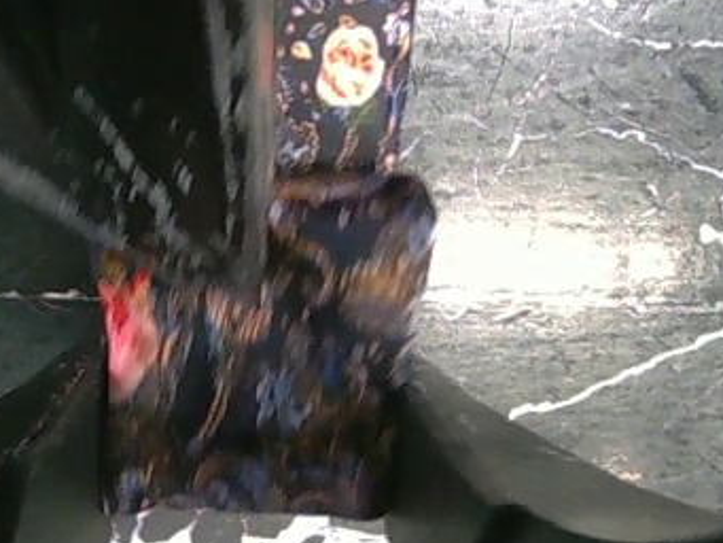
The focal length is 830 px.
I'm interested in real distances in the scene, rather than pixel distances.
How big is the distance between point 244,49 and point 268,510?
77 millimetres

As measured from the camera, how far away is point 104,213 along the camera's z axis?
0.313 feet

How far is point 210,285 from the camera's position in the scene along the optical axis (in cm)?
10.8

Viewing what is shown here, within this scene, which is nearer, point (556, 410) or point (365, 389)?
point (365, 389)

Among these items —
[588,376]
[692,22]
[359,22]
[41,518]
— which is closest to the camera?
[41,518]

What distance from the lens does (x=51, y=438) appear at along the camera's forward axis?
0.294ft

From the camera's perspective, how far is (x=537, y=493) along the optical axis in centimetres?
8.1

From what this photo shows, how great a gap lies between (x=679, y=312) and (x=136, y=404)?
0.104 meters

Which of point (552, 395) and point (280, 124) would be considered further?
point (552, 395)

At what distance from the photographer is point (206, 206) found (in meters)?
0.094

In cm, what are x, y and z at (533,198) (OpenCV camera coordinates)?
(3.0, -1.3, 15.1)

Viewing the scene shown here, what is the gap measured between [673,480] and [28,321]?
0.431 ft

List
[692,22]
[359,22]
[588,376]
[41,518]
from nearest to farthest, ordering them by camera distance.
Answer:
[41,518] → [359,22] → [692,22] → [588,376]

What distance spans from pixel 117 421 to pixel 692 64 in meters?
0.111

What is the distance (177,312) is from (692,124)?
0.097 metres

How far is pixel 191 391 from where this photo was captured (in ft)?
0.367

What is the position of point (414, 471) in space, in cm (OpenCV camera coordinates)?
(0.7, 2.6, 11.0)

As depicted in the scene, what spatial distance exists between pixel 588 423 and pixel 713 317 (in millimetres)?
31

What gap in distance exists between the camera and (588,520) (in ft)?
0.233

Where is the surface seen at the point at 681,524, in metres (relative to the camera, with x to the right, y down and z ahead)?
(0.025, 0.020, 0.070)

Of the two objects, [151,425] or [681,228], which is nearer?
[151,425]

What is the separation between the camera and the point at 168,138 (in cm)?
8.2

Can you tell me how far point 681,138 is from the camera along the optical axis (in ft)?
0.496
